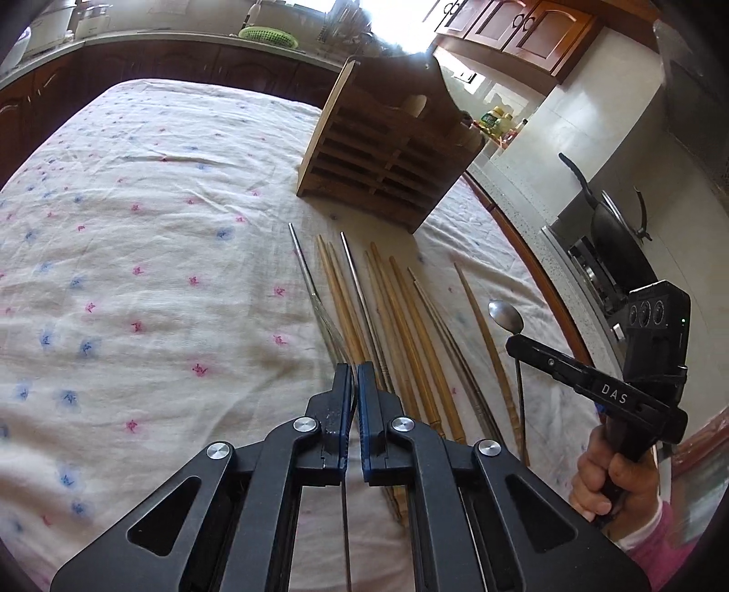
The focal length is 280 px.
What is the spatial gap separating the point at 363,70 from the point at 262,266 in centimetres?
20.7

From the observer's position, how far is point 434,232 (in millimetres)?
335

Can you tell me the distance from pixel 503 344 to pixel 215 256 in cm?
28.2

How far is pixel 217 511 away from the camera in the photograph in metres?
0.047

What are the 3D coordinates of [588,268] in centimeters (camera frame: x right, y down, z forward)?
(60.4, -7.7, 51.9)

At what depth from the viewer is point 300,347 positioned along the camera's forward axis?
0.529ft

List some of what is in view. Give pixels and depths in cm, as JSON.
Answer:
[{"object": "white flowered cloth", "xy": [137, 228], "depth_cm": 15.0}, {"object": "slatted wooden utensil holder", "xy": [387, 146], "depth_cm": 22.3}]

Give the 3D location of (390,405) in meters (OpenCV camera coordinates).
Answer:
(0.014, 0.037, 0.092)

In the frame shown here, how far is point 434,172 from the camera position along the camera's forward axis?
0.249m

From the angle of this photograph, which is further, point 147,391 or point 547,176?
point 547,176

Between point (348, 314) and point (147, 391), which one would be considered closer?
point (147, 391)

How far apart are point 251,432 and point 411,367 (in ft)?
0.388

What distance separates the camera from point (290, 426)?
7.8 cm

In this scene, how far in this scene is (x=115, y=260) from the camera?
130 millimetres

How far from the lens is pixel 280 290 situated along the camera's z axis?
17.9cm

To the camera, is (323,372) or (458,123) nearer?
(323,372)

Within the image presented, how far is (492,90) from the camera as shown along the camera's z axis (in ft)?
3.404

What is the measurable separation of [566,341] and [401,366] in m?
0.394
